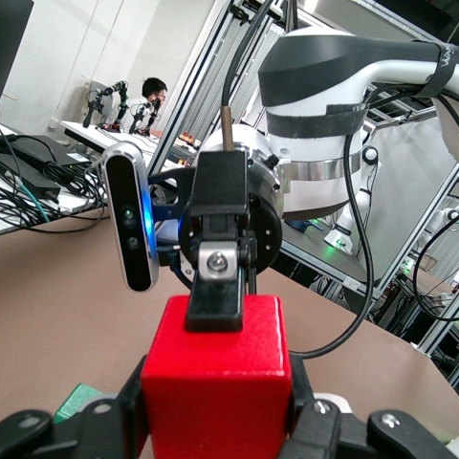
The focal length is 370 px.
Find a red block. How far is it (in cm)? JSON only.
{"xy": [217, 387], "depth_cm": 12.4}
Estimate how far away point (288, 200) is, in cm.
39.1
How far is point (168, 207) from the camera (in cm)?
26.2
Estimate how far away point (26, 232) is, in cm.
74.4
